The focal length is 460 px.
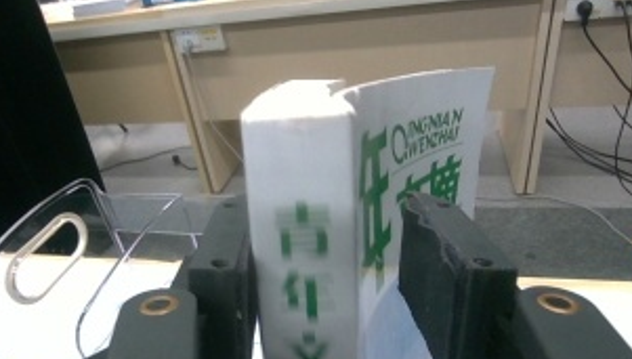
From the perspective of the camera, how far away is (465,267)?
2.87 inches

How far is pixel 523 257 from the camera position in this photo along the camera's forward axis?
4.544ft

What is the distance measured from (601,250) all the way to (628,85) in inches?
19.19

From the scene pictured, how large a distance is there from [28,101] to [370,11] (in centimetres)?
106.2

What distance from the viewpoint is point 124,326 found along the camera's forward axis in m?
0.060

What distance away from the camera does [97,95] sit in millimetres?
1740

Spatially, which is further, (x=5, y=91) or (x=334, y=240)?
(x=5, y=91)

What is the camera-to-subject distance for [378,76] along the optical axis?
59.54 inches

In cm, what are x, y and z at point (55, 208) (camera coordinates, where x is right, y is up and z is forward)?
(-20.0, -2.3, 34.0)

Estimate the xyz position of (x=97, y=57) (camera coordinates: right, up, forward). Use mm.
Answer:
(-802, 447, 1649)

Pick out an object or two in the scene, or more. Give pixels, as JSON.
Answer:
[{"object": "clear rack", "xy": [47, 261]}]

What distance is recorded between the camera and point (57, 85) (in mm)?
1299

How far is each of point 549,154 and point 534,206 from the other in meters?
0.376

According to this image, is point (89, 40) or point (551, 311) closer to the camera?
point (551, 311)

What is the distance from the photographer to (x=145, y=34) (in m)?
1.568

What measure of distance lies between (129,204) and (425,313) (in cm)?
34.3

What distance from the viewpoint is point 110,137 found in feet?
8.427

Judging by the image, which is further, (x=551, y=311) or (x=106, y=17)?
(x=106, y=17)
